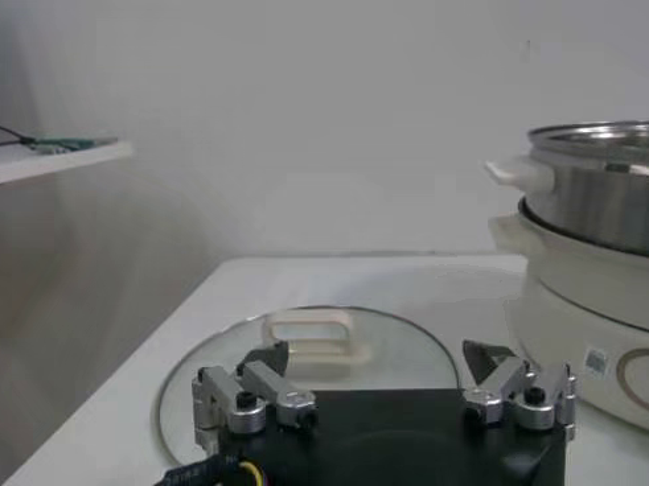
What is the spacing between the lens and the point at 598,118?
0.625 m

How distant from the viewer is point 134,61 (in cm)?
70.1

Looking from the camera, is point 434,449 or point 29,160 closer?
point 434,449

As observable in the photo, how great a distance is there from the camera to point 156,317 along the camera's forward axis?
84.4cm

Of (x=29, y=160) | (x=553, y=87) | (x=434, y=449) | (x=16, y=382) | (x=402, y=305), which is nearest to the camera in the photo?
(x=434, y=449)

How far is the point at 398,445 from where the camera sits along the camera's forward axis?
0.457 feet

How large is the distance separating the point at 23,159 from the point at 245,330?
29.1 centimetres

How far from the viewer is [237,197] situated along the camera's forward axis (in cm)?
74.7

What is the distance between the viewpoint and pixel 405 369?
427mm

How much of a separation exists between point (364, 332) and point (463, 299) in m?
0.158

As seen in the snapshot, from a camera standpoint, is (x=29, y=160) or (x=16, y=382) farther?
(x=16, y=382)

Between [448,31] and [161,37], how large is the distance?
1.423 ft

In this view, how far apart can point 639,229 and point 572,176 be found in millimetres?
62

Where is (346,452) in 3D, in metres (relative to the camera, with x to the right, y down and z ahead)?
(0.007, 0.067, 0.139)

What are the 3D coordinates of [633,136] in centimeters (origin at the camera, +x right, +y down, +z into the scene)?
(34.2, -11.8, 45.5)

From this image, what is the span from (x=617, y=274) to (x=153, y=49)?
69.6 cm

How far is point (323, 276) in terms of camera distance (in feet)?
2.189

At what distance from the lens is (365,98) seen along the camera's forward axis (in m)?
0.666

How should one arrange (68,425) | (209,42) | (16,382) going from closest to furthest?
(68,425)
(209,42)
(16,382)

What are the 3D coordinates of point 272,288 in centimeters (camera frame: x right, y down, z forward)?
(-7.4, 6.7, 64.2)

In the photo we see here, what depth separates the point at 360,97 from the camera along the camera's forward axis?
26.23 inches

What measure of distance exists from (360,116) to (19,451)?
41.11 inches

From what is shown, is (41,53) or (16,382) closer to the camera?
(41,53)
